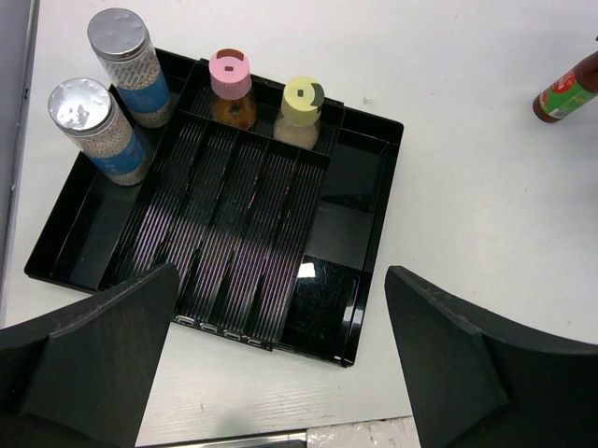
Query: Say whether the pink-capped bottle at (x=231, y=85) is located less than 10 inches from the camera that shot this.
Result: No
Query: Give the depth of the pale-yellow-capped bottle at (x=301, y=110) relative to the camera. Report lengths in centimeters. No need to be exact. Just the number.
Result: 41
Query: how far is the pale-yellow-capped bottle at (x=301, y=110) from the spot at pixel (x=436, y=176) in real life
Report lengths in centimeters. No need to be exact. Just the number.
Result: 24
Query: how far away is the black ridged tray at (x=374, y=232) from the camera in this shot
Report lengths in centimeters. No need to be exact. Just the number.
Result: 48
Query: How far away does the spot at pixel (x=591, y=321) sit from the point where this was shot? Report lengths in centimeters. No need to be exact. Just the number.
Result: 50
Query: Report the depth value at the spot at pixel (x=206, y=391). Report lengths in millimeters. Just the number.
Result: 430
